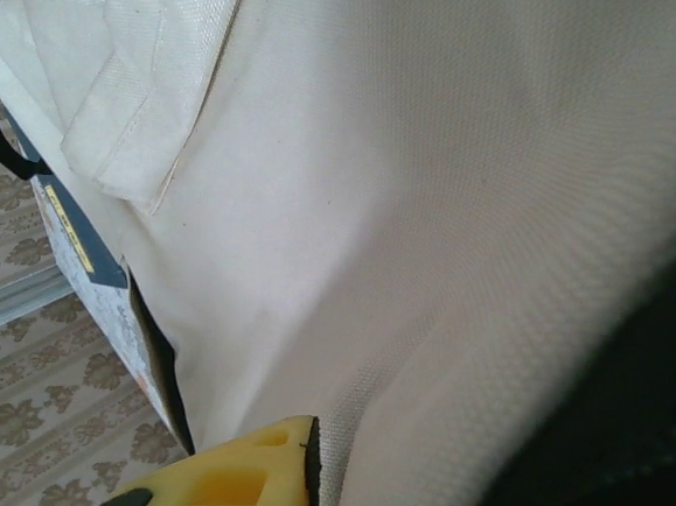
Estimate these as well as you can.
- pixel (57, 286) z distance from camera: 76 centimetres
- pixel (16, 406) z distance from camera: 67 centimetres
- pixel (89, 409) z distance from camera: 70 centimetres
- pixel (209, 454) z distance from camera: 7 centimetres
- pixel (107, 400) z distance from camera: 71 centimetres
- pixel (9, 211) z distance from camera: 62 centimetres
